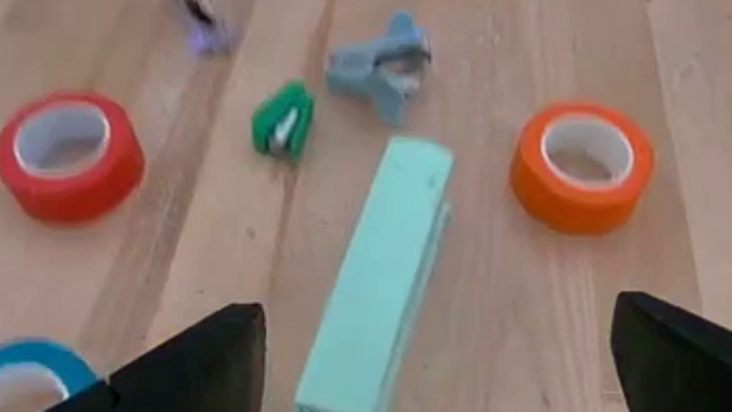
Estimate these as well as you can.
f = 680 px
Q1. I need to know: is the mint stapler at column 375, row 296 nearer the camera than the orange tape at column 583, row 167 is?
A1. yes

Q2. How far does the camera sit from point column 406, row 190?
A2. 26.0 cm

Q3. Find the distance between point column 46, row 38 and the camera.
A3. 37.7 cm

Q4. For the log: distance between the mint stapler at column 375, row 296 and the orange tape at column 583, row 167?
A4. 14.7 cm

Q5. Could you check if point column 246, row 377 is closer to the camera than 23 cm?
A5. yes

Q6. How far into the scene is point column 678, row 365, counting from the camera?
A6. 8.5 cm

